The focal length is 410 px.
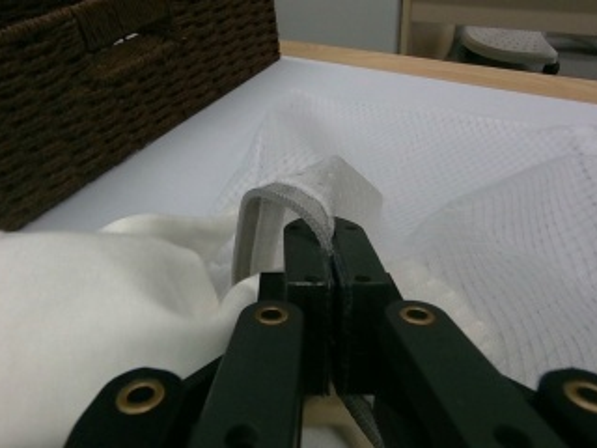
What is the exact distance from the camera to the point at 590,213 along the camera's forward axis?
0.245 meters

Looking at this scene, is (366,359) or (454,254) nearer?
(366,359)

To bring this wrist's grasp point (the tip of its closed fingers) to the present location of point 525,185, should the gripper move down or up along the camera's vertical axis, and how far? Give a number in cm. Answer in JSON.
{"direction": "up", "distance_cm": 3.3}

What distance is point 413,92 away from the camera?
1.243 ft

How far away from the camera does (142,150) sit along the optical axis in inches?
13.68

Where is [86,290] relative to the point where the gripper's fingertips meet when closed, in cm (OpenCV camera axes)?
(-8.2, 1.5, 3.1)

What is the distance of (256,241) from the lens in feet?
0.501

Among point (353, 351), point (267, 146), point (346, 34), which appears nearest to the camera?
point (353, 351)

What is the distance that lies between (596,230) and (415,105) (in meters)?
0.178

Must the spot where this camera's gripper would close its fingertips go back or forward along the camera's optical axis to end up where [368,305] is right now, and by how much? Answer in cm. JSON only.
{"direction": "back", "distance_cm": 3.2}

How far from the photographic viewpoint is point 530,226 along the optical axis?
0.790 ft

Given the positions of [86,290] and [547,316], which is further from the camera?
[547,316]

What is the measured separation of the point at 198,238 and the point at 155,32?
0.216m

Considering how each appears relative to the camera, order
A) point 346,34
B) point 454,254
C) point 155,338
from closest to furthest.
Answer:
point 155,338
point 454,254
point 346,34

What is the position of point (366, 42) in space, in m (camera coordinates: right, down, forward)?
(0.234, -0.630, 1.409)

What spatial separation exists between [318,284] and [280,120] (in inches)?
11.74

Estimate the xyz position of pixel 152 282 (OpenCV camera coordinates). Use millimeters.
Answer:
(-59, 24, 161)

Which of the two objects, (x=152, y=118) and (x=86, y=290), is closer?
(x=86, y=290)

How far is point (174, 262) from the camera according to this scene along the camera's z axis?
0.584 ft

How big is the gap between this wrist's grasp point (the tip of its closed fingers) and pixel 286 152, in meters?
0.222

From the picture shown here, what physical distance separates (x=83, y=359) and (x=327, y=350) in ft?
0.260

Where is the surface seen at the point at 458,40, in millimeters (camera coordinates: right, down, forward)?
(674, -779, 1734)

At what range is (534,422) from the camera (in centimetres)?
5.0

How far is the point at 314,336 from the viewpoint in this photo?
0.084 metres

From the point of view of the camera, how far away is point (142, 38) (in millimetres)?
325

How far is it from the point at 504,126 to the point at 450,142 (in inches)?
1.90

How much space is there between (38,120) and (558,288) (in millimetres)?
333
